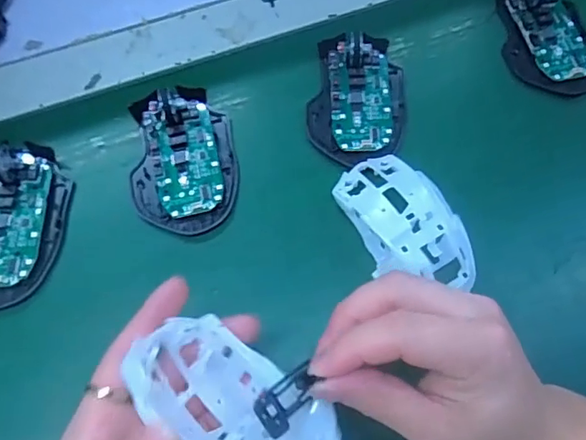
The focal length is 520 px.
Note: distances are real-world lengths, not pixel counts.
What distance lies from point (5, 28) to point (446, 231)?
1.267 ft

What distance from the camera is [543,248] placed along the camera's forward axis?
0.36 metres

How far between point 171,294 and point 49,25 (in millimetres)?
290

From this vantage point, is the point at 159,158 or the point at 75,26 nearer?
the point at 159,158

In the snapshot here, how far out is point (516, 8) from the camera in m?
0.43

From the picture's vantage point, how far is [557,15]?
1.398 ft

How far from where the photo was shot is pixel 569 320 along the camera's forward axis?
0.33 meters

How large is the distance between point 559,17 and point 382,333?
0.34m

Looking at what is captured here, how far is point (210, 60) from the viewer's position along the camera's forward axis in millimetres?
430

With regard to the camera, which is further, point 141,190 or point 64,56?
point 64,56

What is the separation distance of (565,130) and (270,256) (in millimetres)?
253

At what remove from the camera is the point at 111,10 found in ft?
1.49

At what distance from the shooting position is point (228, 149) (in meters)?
0.40

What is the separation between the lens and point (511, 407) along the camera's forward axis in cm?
23.2

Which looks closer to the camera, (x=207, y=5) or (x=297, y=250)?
(x=297, y=250)

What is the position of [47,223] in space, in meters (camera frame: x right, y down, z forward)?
(-0.169, 0.003, 0.375)

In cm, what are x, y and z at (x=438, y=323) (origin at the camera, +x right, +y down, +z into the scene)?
(6.4, 4.6, 22.7)

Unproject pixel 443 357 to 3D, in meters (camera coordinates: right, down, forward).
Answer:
(0.066, 0.060, 0.226)

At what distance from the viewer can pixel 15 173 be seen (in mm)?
381

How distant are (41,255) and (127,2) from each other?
9.04 inches

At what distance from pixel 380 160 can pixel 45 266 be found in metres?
0.24
